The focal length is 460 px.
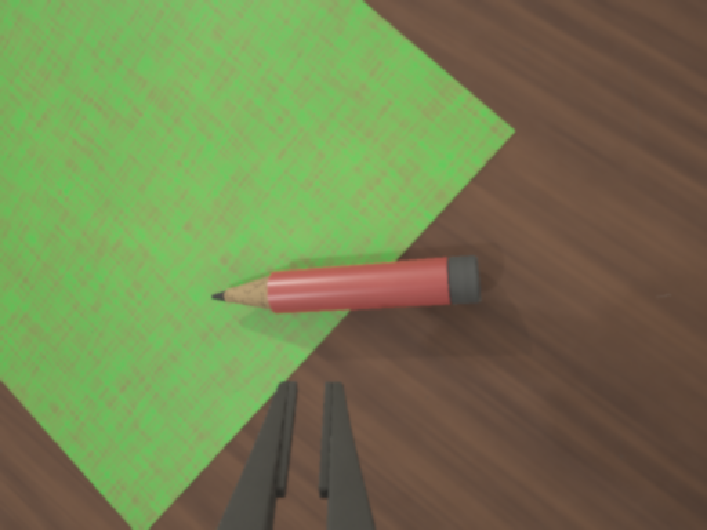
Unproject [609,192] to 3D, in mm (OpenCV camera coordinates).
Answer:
(87, -25, 156)

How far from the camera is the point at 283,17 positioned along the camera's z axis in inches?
6.98

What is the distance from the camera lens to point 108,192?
0.20 m

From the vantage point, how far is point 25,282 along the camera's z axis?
219 millimetres

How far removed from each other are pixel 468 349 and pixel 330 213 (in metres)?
0.07

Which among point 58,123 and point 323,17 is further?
point 58,123

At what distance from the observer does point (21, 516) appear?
0.23 m

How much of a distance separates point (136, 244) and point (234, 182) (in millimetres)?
55

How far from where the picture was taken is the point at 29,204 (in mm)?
215

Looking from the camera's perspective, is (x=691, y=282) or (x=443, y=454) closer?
(x=691, y=282)

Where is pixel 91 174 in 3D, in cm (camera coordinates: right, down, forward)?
(-11.7, -4.0, 20.5)

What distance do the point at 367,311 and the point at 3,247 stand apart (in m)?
0.18

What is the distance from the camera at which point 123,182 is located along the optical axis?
0.20 m

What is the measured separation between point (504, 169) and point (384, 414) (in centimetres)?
10.4

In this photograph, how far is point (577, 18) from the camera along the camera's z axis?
0.504 ft

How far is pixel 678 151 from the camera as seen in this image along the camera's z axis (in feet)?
0.49

